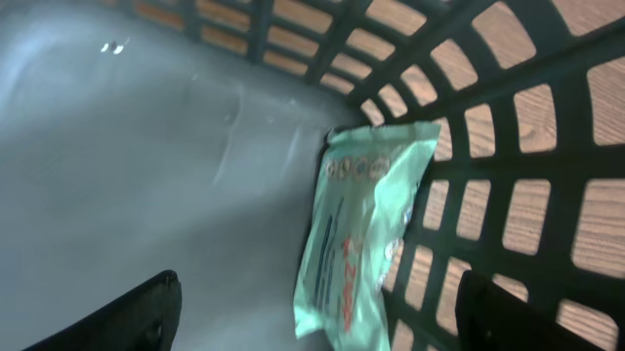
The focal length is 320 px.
> Which ways, and how much each, should the gripper shift so its fingertips land on the green packet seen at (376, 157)? Give it in mm.
31 right, 12 up and 73 forward
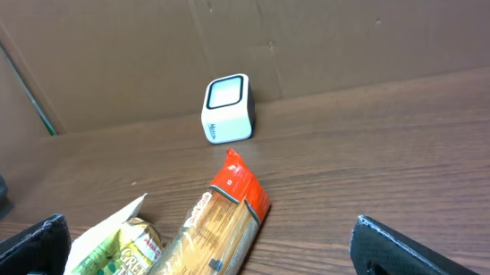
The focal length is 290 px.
> Which ways, and how much each, should the gripper shift so its fingertips land on the green packet? Give it in mm.
100 left, 194 down and 150 forward
